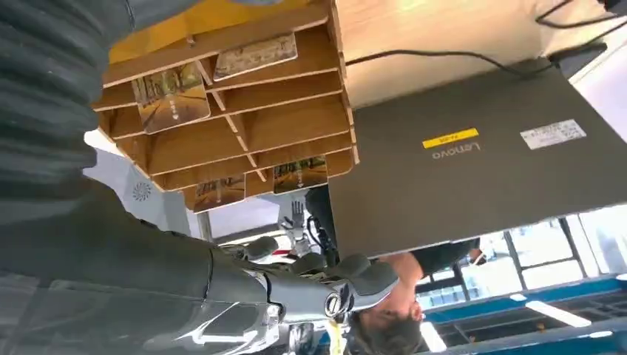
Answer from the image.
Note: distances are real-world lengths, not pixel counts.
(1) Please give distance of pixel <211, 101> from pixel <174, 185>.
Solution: 0.113m
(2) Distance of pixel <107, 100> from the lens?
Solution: 0.245m
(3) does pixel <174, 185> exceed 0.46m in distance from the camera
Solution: no
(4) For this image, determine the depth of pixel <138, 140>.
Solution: 0.302m
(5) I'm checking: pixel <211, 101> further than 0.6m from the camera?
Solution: no
